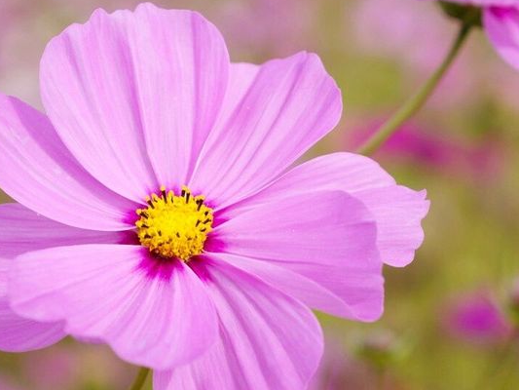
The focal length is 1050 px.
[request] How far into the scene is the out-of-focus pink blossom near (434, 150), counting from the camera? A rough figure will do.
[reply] 40 centimetres
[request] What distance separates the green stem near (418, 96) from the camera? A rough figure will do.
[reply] 18 centimetres
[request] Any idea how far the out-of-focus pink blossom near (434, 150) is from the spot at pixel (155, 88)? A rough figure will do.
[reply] 24 centimetres
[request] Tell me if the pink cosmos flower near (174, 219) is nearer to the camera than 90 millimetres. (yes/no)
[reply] no
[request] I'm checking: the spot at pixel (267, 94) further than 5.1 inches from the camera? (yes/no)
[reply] yes
